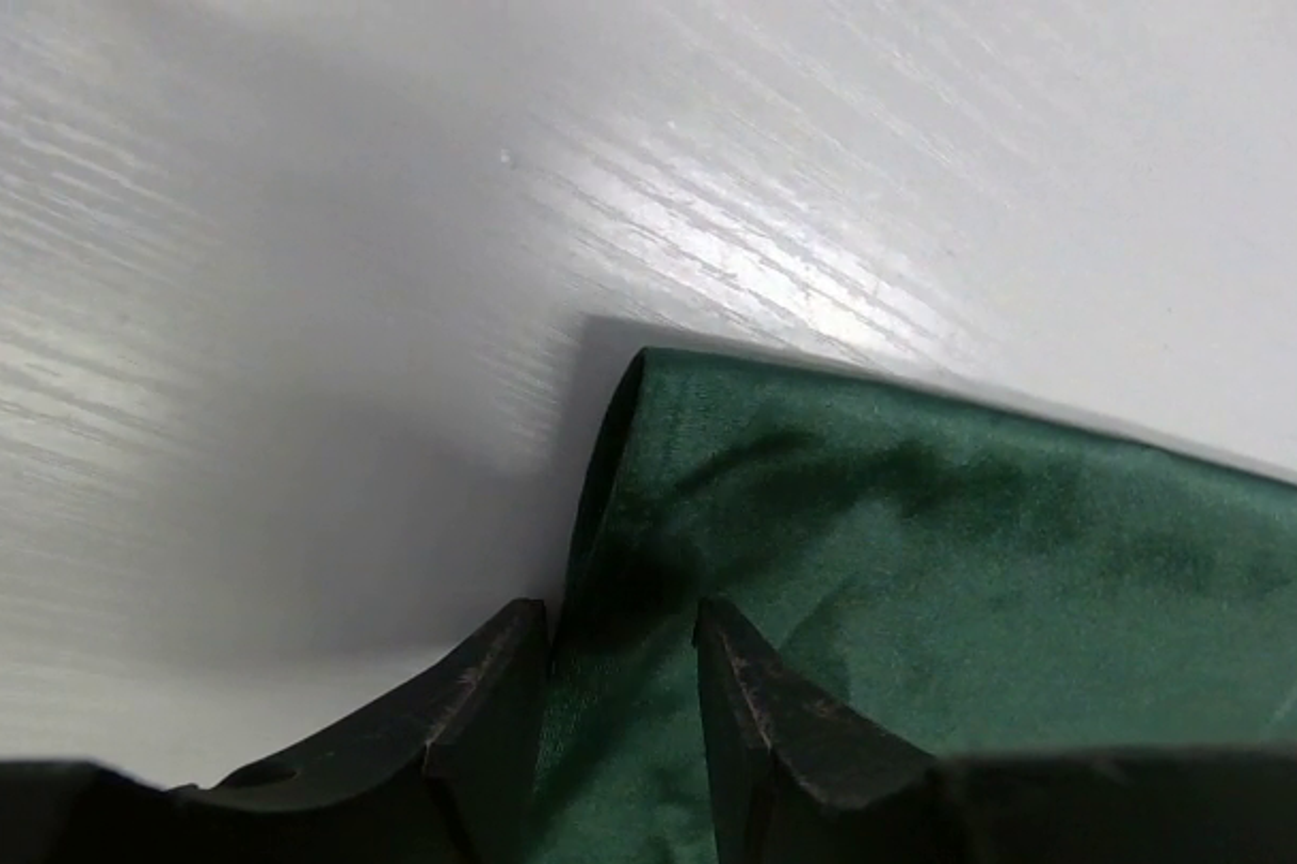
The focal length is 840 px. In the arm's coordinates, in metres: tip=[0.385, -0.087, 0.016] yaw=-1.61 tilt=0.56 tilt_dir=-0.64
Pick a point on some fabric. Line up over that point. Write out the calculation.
Fabric: at (1003, 581)
Going straight down, the gripper lands at: (613, 604)
Error right in the picture ≈ 0.091 m
Error up in the picture ≈ -0.012 m, after correcting for the viewing angle (in raw pixels, the point is above the landing spot)
Picture right, in the arm's axes = (cos(yaw), sin(yaw)) = (cos(-1.61), sin(-1.61)) = (-0.039, -0.999)
Picture up, in the arm's axes = (-sin(yaw), cos(yaw)) = (0.999, -0.039)
Move = error right × picture right + error up × picture up = 0.091 × (-0.039, -0.999) + (-0.012) × (0.999, -0.039) = (-0.016, -0.090) m
New position = tip + move = (0.385, -0.087) + (-0.016, -0.090) = (0.369, -0.177) m
Length of the move = √((-0.016)² + (-0.090)²) = 0.091 m
Lined up to begin with (within 0.02 m)? 0.091 ≥ 0.02, so no
